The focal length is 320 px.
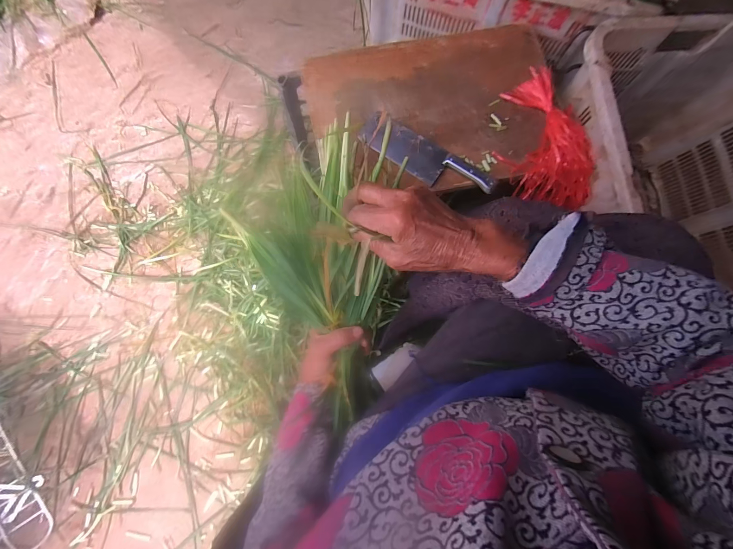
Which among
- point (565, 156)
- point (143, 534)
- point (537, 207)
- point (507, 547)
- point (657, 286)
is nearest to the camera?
point (507, 547)

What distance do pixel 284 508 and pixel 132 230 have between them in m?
0.856

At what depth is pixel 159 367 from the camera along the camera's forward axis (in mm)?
808

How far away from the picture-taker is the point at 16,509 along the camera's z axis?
629mm

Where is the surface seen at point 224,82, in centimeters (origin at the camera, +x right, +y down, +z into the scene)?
(-43.4, -58.7, 97.3)

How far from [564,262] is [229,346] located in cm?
73.1

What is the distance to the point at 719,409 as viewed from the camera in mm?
206

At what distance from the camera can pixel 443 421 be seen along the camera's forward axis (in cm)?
26.1

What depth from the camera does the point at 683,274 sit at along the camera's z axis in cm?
26.6

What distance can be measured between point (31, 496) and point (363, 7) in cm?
129.5

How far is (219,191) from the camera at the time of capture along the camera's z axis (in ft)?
2.978

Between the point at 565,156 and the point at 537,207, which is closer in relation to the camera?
the point at 537,207

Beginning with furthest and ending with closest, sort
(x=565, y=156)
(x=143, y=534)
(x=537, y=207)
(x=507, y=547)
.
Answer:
(x=143, y=534), (x=565, y=156), (x=537, y=207), (x=507, y=547)

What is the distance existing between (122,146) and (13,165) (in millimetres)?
298

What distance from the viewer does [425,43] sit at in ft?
2.301

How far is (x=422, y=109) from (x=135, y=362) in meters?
0.919

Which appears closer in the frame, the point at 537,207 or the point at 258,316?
the point at 537,207

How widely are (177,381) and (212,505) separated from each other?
306 mm

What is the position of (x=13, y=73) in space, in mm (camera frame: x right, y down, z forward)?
(-1093, -625, 986)

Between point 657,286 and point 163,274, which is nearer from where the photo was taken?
point 657,286

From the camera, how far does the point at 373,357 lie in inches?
29.08

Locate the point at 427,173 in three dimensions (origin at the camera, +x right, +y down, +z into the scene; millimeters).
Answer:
(119, -197, 619)

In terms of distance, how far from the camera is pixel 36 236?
0.867 metres
